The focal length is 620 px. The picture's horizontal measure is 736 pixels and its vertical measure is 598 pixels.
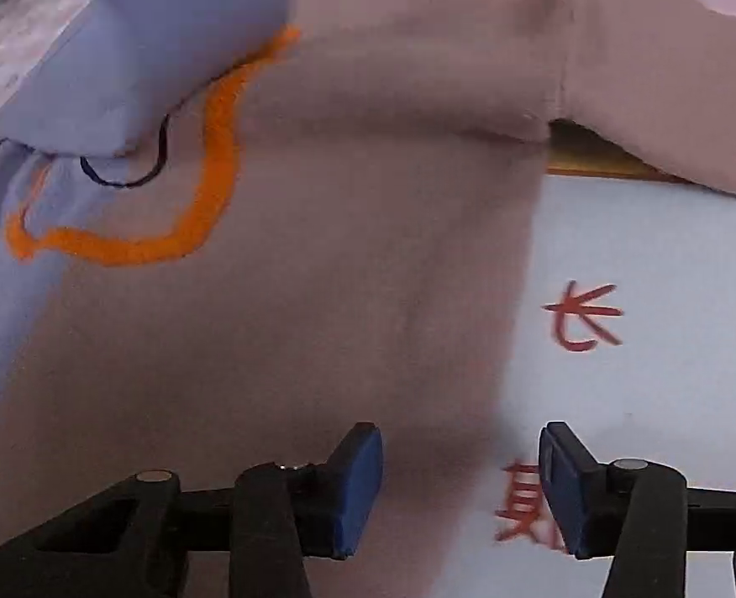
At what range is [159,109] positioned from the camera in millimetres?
268

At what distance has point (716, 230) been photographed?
0.192 m

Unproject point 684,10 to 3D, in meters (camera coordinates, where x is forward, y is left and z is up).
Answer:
(0.248, -0.147, 0.139)

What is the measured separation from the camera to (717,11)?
0.263 metres

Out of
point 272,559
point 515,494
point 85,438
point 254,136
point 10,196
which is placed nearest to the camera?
point 272,559

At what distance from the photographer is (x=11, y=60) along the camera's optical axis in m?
0.440

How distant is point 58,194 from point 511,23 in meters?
0.234

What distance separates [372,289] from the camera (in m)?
0.210

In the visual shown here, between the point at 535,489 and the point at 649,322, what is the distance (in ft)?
0.211

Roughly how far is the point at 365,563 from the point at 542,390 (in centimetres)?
7.2

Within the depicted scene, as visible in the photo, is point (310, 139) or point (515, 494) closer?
point (515, 494)

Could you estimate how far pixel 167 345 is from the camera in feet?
0.702

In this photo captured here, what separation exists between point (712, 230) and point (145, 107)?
0.789 feet

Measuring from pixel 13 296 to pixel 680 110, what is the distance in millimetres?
297

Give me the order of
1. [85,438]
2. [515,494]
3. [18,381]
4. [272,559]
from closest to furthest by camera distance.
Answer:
[272,559], [515,494], [85,438], [18,381]

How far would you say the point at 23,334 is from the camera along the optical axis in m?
0.238

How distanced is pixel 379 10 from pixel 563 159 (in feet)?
0.472

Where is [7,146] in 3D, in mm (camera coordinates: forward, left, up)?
(320, 216, 87)

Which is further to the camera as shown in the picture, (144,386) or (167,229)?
(167,229)

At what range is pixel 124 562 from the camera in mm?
67

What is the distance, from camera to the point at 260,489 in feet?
0.289

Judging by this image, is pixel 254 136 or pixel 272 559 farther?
pixel 254 136

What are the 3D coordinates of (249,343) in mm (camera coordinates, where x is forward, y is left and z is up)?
(207, 40, -15)
